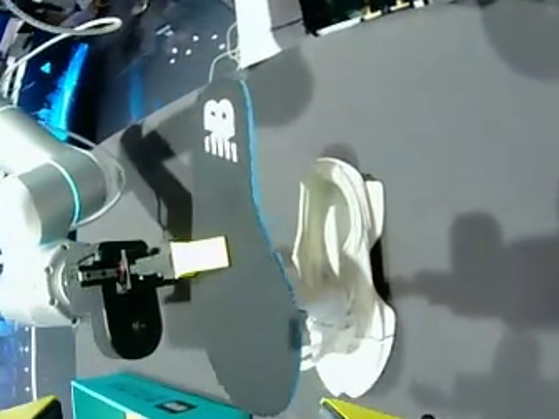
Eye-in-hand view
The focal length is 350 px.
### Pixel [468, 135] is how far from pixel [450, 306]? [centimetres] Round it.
About 22cm.

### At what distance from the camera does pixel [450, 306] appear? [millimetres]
The depth is 386mm.

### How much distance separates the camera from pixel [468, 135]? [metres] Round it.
The depth is 0.41m.

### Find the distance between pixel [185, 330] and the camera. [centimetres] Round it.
Depth: 60cm.

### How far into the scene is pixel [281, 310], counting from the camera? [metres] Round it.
0.22m.

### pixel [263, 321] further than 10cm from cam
Yes.

